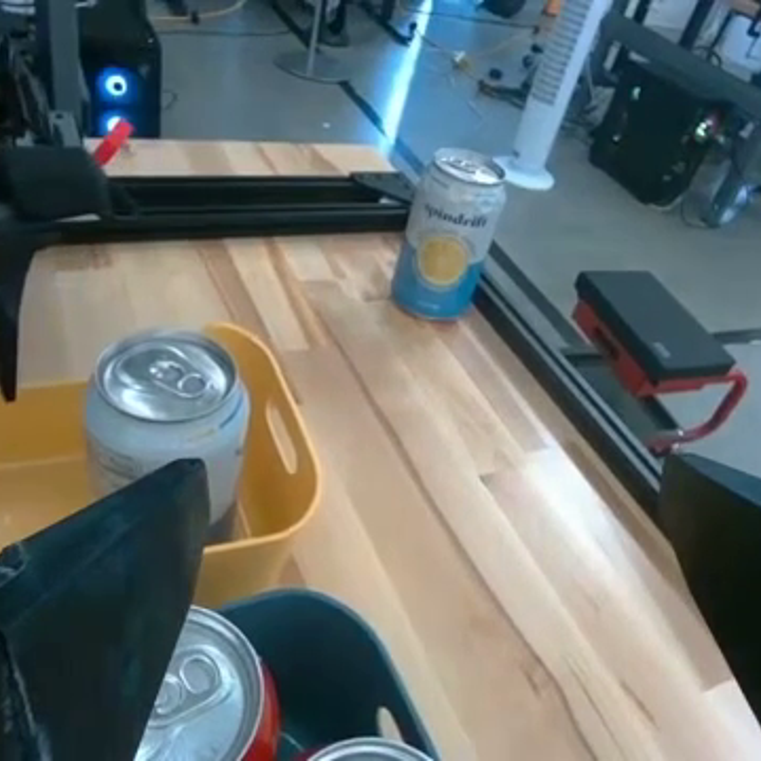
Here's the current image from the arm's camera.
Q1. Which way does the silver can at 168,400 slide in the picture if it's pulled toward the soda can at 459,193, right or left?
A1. right

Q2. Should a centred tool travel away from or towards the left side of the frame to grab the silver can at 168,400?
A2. towards

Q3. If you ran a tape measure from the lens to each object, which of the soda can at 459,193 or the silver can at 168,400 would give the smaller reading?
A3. the silver can

